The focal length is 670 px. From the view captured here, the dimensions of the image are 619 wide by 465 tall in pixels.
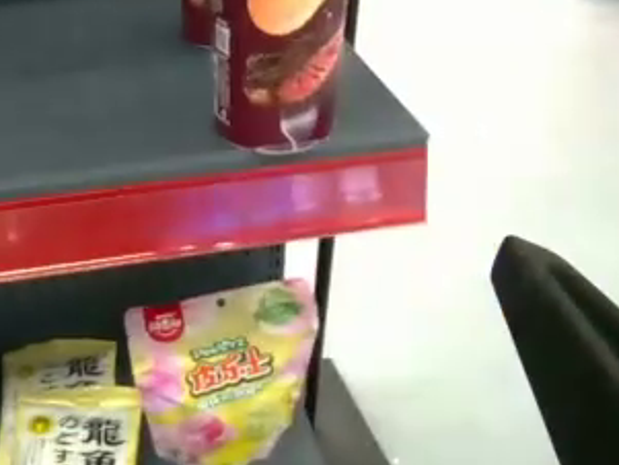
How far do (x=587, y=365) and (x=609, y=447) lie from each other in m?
0.01

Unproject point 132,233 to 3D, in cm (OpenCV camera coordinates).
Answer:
(-8.9, 0.1, 33.4)

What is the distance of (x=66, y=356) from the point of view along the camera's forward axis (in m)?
0.75

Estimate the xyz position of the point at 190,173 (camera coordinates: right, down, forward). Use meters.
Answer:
(-0.060, -0.029, 0.338)

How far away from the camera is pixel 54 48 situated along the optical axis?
1.527ft

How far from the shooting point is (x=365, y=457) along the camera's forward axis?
1243 mm

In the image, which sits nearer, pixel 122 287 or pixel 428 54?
pixel 122 287

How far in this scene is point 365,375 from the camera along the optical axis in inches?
56.20

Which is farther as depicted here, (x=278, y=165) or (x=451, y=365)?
(x=451, y=365)

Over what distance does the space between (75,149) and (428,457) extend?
3.634ft

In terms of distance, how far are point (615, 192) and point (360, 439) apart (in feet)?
3.80

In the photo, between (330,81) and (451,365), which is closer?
(330,81)

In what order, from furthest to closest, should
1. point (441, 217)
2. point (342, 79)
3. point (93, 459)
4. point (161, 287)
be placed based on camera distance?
point (441, 217), point (161, 287), point (93, 459), point (342, 79)

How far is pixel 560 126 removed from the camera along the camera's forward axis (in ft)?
7.45

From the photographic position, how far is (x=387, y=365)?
1.46m

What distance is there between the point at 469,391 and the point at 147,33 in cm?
114.2

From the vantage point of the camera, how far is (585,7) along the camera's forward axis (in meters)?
2.98

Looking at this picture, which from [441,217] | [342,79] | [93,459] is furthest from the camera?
[441,217]

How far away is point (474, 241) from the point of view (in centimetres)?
180.7

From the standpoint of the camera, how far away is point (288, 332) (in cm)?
61.1

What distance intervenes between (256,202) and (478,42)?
2482 millimetres

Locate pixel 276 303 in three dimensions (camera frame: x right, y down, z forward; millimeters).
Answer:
(-30, 63, 599)

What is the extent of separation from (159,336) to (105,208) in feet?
0.87
